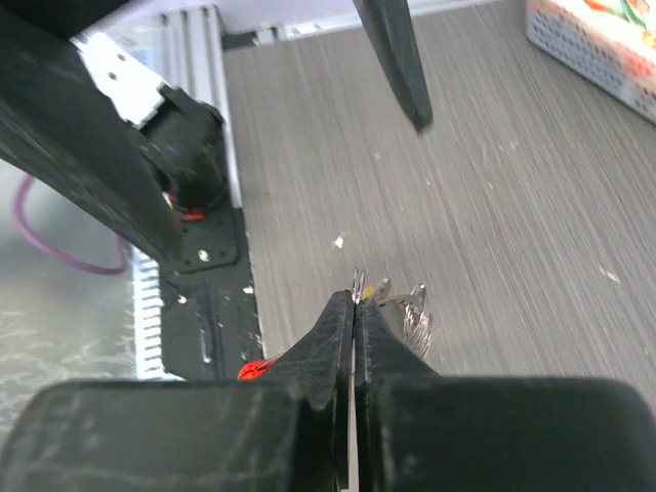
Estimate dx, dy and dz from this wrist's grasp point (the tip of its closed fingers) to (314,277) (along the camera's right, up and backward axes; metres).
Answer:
(-0.023, -0.014, -0.333)

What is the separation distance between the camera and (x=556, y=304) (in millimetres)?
441

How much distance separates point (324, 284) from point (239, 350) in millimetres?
110

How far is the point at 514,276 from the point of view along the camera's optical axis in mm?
458

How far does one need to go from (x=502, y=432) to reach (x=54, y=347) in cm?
54.5

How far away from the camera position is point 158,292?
0.492m

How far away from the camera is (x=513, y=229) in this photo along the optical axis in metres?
0.479

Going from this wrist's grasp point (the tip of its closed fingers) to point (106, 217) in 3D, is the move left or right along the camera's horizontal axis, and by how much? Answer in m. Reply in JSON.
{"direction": "left", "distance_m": 0.067}

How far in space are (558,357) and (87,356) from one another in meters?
0.478

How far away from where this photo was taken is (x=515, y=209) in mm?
488

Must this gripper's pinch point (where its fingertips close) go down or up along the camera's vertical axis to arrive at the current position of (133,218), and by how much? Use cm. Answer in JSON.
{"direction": "up", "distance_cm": 2.7}

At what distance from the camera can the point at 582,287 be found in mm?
445

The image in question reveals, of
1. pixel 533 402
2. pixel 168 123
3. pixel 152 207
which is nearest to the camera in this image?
pixel 533 402

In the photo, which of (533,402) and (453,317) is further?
(453,317)

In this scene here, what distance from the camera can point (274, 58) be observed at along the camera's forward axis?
0.615 metres

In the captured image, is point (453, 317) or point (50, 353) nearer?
point (453, 317)

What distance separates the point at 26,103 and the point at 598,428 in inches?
5.05

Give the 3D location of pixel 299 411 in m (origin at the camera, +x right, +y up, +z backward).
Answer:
(-0.003, -0.016, -0.042)

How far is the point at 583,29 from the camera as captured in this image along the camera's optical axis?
1.587ft

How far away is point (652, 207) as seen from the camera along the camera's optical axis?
471 mm

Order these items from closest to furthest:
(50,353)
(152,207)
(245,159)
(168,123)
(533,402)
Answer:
(533,402), (152,207), (168,123), (50,353), (245,159)

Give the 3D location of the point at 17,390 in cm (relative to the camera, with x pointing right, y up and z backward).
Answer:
(-31.0, -14.5, -46.6)

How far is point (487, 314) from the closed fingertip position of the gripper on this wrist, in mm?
339

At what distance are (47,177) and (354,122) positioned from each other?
1.568 feet

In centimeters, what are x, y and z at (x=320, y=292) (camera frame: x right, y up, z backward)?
(-0.7, -5.0, -47.5)

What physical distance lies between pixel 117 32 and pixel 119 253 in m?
0.356
